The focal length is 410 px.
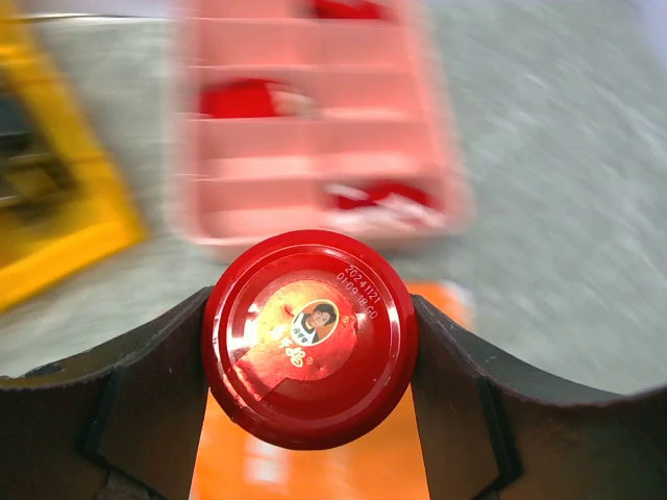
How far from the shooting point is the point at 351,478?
0.318 meters

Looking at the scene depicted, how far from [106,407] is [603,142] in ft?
1.999

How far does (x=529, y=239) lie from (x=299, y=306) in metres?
0.403

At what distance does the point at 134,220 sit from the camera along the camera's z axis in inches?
15.18

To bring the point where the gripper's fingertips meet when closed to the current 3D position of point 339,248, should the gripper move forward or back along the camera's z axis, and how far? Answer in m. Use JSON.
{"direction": "back", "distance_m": 0.023}

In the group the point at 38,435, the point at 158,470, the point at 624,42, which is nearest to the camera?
the point at 38,435

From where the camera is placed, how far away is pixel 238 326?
0.384 feet

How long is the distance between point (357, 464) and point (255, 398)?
9.86 inches

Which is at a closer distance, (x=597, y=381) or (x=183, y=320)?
(x=183, y=320)

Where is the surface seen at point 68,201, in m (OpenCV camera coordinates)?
(-0.252, -0.049, 0.386)

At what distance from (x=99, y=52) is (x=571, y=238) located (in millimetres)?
569

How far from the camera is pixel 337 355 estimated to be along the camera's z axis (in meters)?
0.115

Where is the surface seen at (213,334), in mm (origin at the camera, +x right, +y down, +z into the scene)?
(-34, 23, 116)

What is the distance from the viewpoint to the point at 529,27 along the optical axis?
0.562 m

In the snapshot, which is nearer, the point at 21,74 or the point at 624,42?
the point at 21,74

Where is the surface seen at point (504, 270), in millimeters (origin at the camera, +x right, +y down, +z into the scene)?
(184, 19, 432)

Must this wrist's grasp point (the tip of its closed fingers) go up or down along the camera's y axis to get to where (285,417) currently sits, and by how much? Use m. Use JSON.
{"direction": "down", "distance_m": 0.027}

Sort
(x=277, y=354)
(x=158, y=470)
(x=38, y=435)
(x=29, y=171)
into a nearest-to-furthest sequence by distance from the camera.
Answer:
(x=38, y=435)
(x=158, y=470)
(x=277, y=354)
(x=29, y=171)

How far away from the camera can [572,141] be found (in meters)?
0.505

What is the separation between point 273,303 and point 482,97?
0.486 meters

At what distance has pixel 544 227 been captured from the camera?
1.499 ft

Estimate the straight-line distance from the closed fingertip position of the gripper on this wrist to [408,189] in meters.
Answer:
0.257

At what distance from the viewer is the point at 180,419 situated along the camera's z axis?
10.6 cm

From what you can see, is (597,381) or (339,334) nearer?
(339,334)

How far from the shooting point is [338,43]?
44.3cm

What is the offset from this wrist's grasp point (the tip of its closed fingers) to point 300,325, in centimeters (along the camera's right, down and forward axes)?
(-0.3, 0.3, -3.2)

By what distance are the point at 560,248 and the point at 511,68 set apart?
0.251 meters
